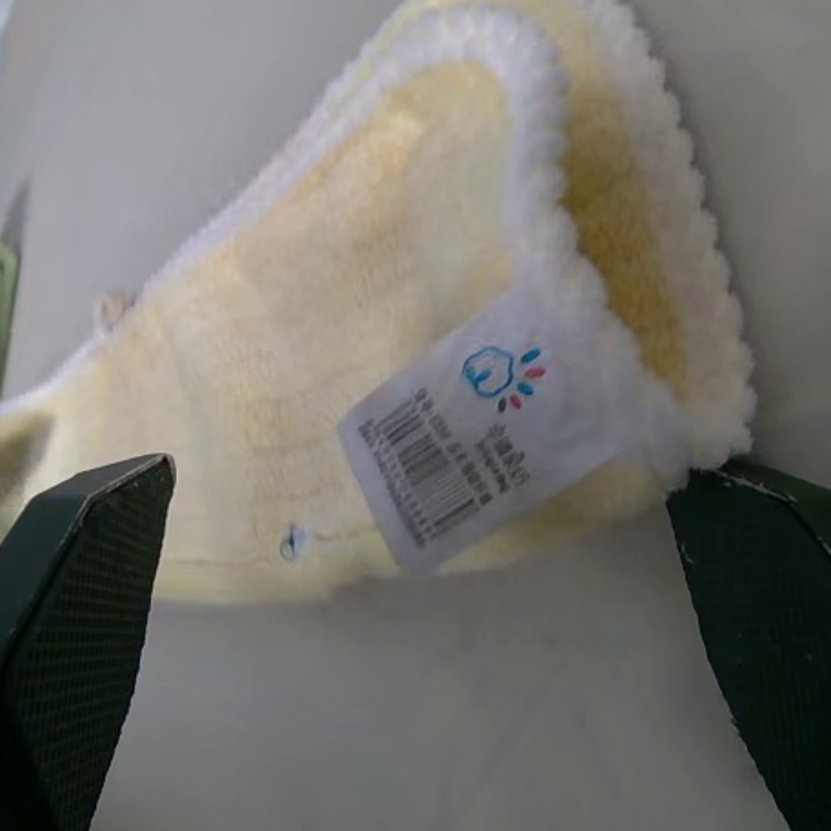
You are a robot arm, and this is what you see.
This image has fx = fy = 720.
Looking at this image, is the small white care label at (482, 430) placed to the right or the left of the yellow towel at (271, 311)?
right

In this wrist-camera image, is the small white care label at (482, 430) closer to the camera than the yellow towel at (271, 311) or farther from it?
closer

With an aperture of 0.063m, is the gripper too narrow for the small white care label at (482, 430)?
no

